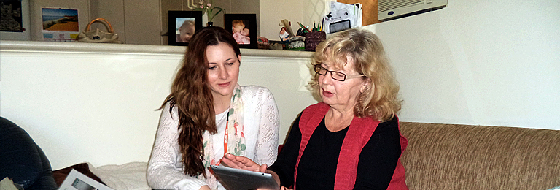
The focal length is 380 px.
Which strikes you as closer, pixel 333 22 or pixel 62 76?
pixel 62 76

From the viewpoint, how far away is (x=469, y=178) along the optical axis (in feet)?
4.11

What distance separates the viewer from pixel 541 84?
1.27 m

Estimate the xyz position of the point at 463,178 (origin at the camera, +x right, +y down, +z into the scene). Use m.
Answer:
(0.62, 0.28, 1.27)

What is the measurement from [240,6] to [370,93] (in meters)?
2.49

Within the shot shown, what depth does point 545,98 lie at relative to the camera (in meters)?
1.26

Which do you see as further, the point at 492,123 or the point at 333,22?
the point at 333,22

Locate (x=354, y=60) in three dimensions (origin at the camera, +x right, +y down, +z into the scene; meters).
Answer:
(0.25, -0.11, 1.24)

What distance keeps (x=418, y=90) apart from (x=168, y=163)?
112 cm

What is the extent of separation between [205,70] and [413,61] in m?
0.94

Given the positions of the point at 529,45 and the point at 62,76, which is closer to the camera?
the point at 529,45

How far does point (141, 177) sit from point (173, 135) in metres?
0.31

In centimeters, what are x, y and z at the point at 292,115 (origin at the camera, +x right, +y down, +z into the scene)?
(7, 12, 221)

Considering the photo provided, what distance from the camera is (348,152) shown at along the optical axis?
1214 millimetres

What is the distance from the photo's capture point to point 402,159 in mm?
1489

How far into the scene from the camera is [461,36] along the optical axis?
151cm

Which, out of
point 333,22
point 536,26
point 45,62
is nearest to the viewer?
point 536,26

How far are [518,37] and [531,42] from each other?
0.16 ft

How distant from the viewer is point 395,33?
181 cm

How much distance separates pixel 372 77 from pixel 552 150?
0.55 m

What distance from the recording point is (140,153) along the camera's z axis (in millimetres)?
1775

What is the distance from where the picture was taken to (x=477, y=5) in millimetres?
1454

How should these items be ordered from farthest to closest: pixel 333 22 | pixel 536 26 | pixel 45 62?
pixel 333 22
pixel 45 62
pixel 536 26
